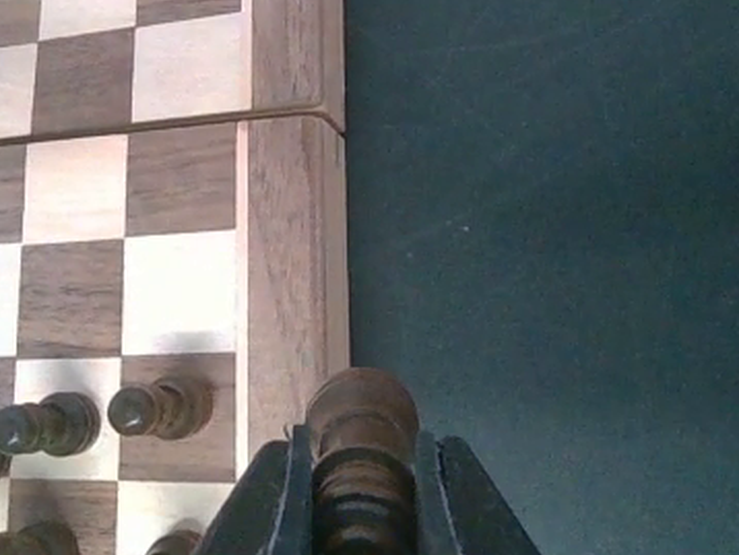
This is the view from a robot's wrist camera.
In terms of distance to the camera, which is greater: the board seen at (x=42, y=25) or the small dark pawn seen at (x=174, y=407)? The board
